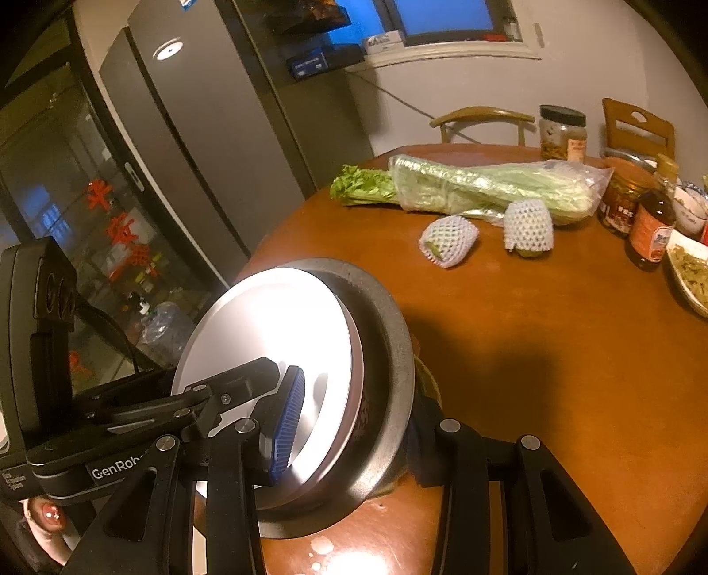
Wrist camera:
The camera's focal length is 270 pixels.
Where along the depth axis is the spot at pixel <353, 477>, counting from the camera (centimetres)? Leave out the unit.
7.6
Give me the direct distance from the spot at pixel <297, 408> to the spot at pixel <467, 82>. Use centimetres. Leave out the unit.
136.2
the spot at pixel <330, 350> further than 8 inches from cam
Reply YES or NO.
NO
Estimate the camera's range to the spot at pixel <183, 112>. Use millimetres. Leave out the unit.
684
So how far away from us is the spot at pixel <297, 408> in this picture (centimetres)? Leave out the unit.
10.0
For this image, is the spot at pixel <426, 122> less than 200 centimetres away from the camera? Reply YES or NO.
YES
